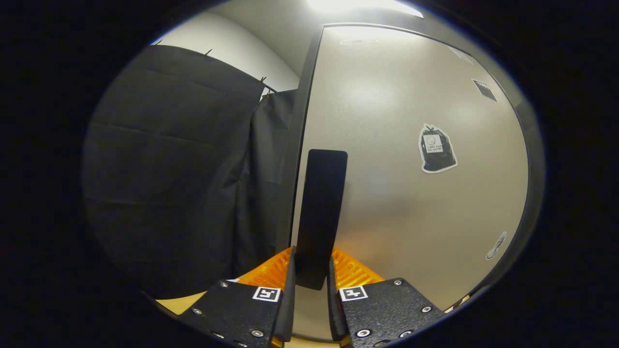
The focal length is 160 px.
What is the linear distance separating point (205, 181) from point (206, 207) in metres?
0.14

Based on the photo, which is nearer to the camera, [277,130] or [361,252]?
[361,252]

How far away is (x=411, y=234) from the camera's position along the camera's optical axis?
4.29 inches

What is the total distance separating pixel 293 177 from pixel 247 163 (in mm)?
742

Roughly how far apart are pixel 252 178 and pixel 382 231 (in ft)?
2.51

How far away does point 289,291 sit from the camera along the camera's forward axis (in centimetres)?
6.6

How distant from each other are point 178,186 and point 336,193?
68.0 centimetres

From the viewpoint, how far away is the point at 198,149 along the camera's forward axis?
0.57 meters

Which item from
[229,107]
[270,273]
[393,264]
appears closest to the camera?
[270,273]

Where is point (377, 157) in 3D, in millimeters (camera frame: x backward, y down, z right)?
(-127, -20, 59)

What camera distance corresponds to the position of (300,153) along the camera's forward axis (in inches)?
6.07

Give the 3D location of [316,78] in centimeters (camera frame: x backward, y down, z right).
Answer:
(-15.7, -14.1, 0.8)

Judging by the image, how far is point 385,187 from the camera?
123 millimetres

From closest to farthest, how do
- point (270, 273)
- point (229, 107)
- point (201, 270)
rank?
1. point (270, 273)
2. point (201, 270)
3. point (229, 107)

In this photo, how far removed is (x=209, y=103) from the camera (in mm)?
595

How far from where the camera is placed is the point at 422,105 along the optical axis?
111mm

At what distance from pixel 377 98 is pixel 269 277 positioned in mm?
198

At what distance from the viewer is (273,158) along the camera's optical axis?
0.84 metres

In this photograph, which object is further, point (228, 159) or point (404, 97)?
point (228, 159)

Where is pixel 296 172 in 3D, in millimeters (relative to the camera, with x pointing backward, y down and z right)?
(-151, -6, -14)

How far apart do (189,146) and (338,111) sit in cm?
68.7

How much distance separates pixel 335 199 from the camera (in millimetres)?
101

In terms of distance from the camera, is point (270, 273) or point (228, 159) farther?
point (228, 159)
